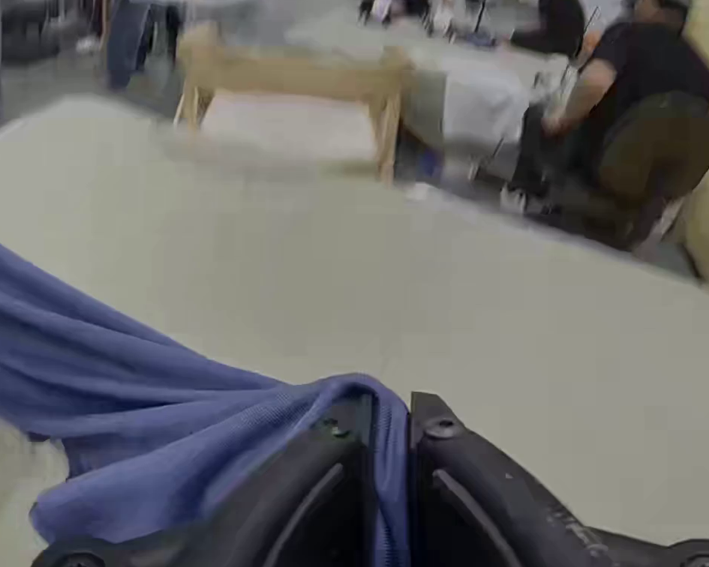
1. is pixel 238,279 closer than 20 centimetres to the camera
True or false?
false
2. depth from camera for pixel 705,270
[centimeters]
That's 145.7 centimetres.
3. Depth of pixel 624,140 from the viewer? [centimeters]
I'd estimate 99.8 centimetres.
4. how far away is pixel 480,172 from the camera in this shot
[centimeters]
The depth is 180.1 centimetres.
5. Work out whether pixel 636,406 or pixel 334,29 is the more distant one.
It's pixel 334,29.
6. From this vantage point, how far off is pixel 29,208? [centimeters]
About 60.8 centimetres.
